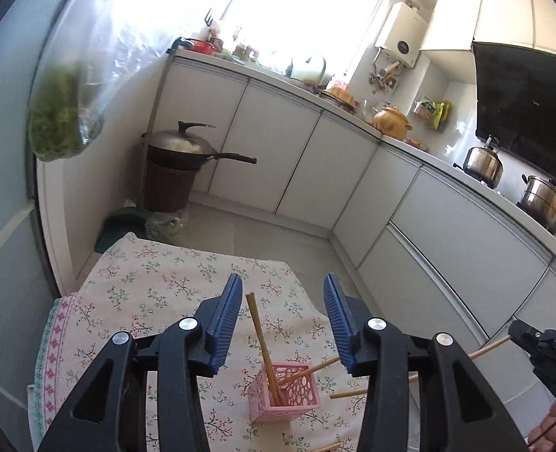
In the depth comparison of point column 368, row 45 and point column 268, row 294, the closer one is point column 268, row 294.
Seen from the camera, point column 150, row 91 lies at a depth of 0.777 m.
Of point column 421, row 306 and point column 303, row 127, the camera is farther from point column 303, row 127.
The distance separating point column 150, row 91 and point column 368, row 45 is roughly 1.593 m.
The distance between the camera and point column 440, row 342 comes out to 0.061 m.
Point column 310, row 114 sits 1.089 m from the camera.
